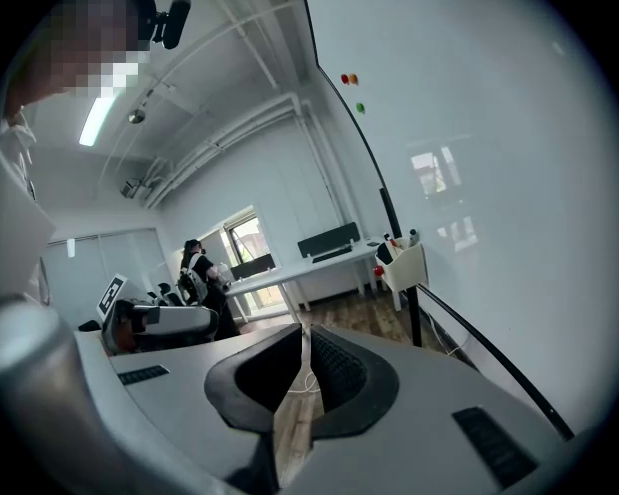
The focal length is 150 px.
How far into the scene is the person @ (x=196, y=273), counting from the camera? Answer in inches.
From where the picture was taken, the person @ (x=196, y=273) is about 55.4 in away.

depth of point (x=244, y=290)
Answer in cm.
Looking through the camera, point (x=244, y=290) is about 166.2 cm away.

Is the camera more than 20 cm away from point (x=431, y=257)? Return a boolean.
True

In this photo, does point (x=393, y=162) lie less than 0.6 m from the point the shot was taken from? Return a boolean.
True

